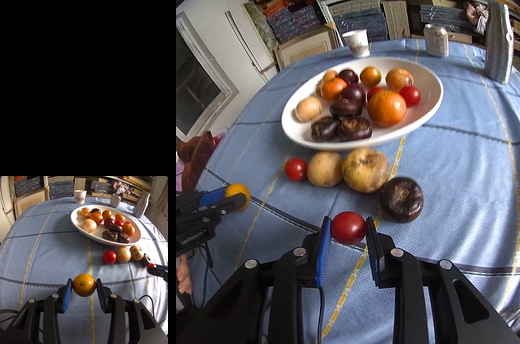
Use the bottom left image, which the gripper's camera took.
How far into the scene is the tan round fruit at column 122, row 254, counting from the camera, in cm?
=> 16.9 cm or so.
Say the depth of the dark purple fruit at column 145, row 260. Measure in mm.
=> Looks like 175 mm.
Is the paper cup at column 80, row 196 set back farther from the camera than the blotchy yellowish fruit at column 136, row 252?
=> Yes.
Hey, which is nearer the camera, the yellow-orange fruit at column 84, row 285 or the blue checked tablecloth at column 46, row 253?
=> The yellow-orange fruit is closer.
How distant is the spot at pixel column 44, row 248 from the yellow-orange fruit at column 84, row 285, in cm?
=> approx 15.4 cm
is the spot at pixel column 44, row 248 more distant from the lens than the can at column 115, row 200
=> No.
